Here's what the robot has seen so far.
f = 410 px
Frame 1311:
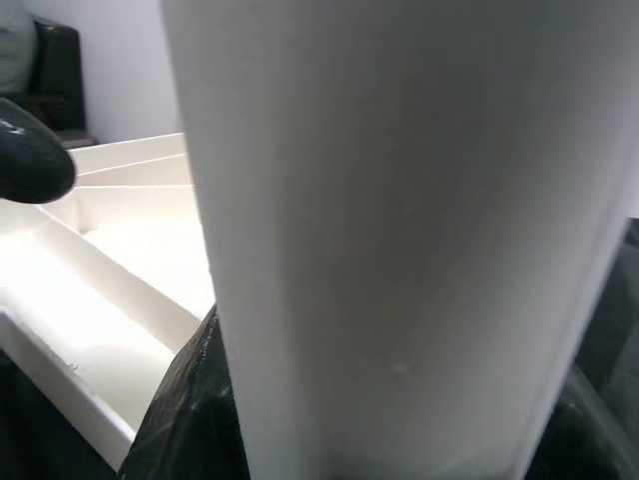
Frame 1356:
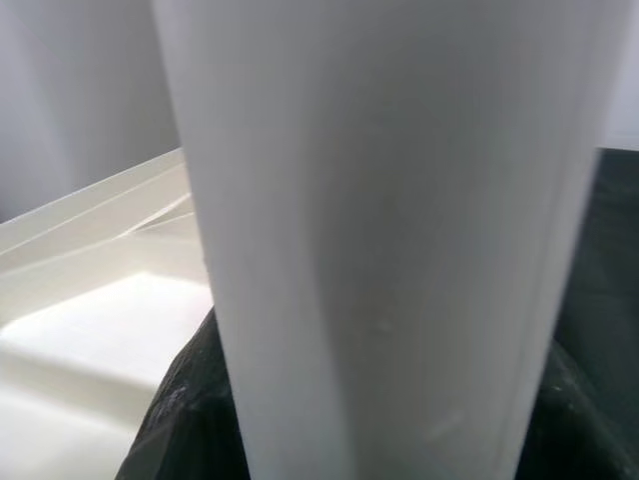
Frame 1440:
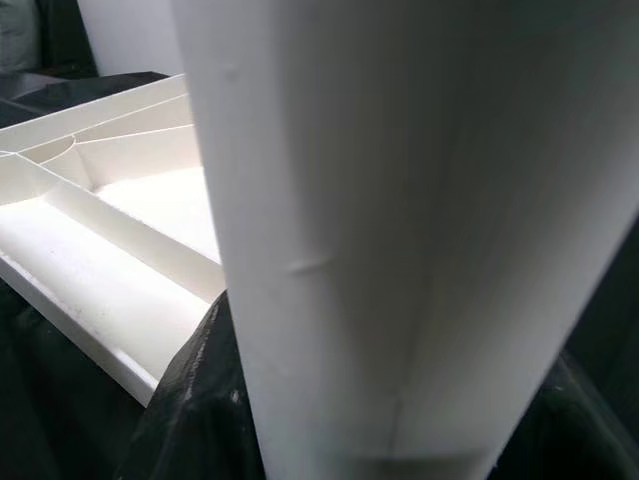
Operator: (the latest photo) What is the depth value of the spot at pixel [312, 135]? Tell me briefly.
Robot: 4.8 cm or so.
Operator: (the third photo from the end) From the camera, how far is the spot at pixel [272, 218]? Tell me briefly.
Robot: 5.3 cm from the camera.
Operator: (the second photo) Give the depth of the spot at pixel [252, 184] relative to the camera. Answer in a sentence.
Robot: That's 5.4 cm.
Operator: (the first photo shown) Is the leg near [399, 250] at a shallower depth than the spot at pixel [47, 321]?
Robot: Yes.
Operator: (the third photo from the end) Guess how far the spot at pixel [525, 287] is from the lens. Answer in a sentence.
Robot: The camera is 5.5 cm from the spot at pixel [525, 287].
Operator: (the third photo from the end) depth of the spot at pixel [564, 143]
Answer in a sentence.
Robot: I'd estimate 4.8 cm.
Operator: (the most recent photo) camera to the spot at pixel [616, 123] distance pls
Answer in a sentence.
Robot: The spot at pixel [616, 123] sits about 5.4 cm away.
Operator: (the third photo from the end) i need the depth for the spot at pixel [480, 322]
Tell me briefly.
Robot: Somewhere near 5.6 cm.
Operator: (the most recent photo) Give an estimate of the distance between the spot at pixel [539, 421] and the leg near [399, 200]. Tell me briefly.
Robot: Roughly 4.3 cm in a straight line.
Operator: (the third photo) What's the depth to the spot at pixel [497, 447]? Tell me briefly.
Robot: Looks like 6.5 cm.
